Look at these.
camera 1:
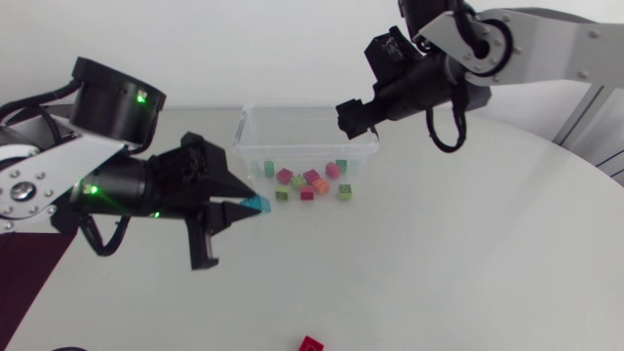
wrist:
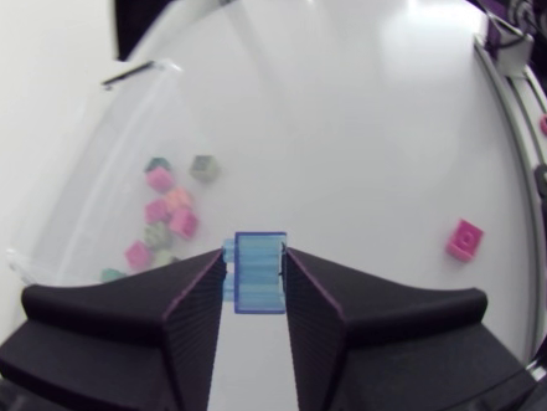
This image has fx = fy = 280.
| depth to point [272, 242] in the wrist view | 11cm |
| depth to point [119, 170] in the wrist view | 21cm |
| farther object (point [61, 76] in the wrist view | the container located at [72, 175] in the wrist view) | Point [61, 76] in the wrist view |
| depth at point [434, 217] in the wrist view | 27cm |
